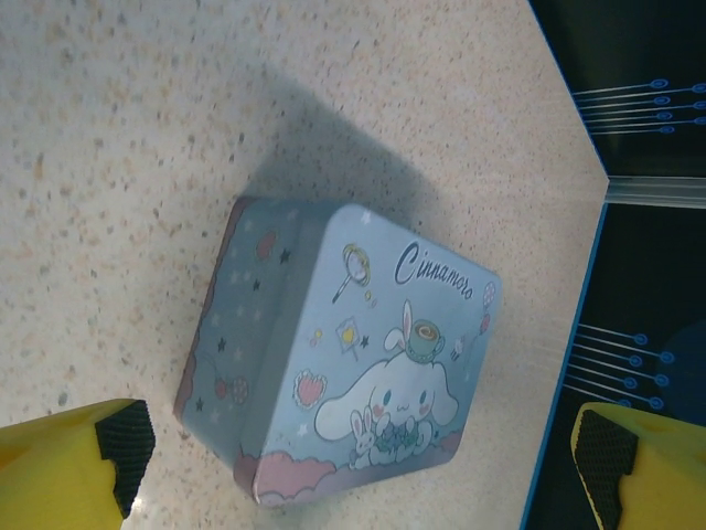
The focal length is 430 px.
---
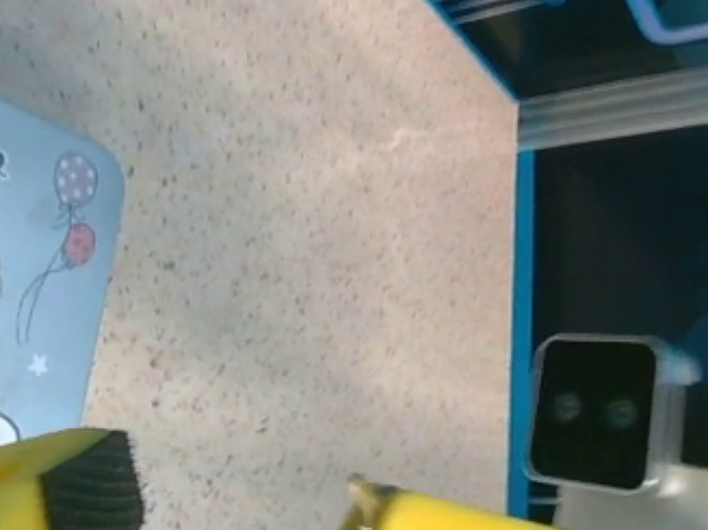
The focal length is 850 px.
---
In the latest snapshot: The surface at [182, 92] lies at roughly 16.6 inches from the camera.
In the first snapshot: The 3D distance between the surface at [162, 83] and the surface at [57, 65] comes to 1.5 inches.
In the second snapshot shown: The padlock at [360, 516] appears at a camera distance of 6.5 inches.
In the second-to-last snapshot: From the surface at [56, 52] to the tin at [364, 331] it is 6.4 inches.
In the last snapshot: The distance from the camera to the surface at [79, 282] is 10.6 inches.
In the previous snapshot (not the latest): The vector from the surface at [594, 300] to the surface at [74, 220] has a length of 31.9 inches.
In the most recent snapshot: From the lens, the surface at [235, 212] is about 17.6 inches away.
